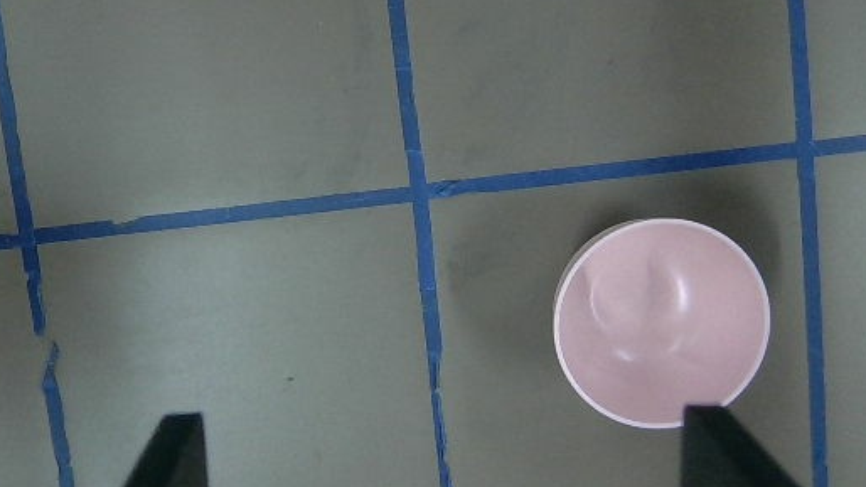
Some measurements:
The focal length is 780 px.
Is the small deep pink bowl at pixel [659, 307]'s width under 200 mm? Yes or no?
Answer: Yes
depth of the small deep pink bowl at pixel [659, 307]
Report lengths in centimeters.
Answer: 47.9 cm
